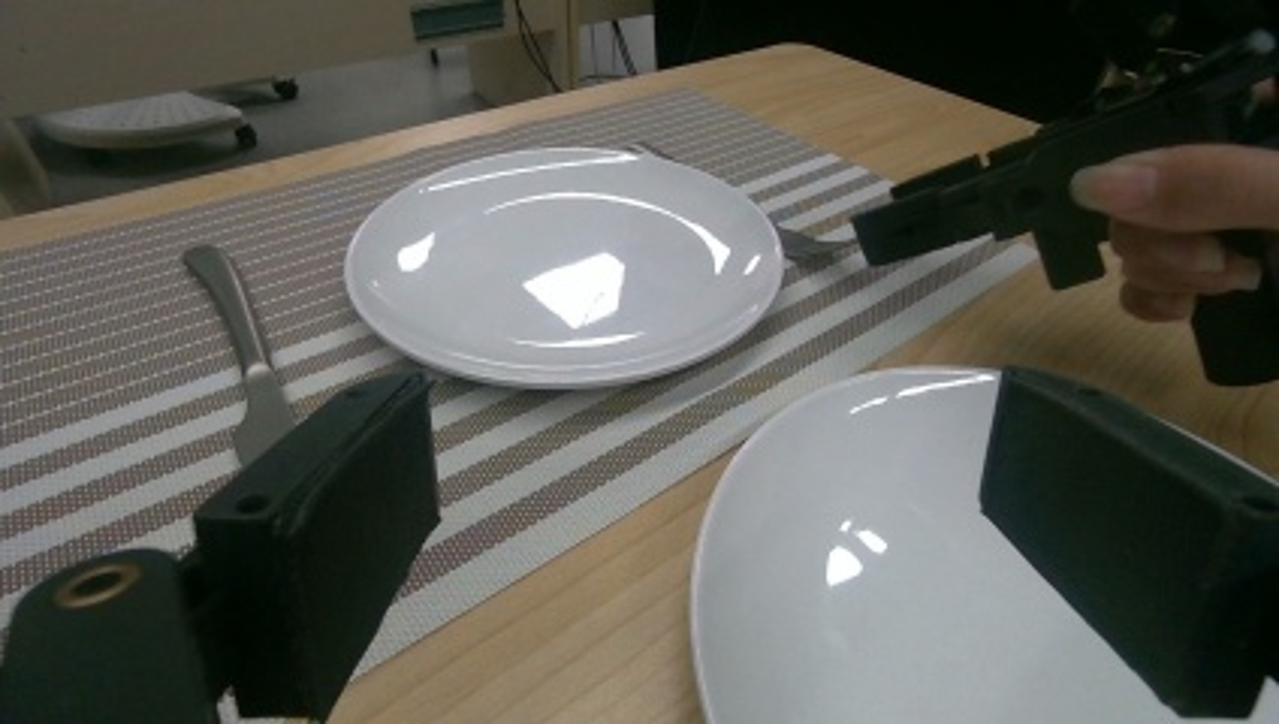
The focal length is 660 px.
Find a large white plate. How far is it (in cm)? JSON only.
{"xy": [562, 266], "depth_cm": 31.7}
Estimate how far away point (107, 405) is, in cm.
24.4
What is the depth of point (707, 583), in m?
0.174
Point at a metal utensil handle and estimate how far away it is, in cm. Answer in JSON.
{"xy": [206, 260], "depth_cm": 30.4}
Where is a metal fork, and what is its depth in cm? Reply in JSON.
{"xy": [800, 248], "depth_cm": 34.2}
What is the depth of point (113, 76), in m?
1.121
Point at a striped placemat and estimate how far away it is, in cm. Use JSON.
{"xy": [122, 405], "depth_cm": 24.5}
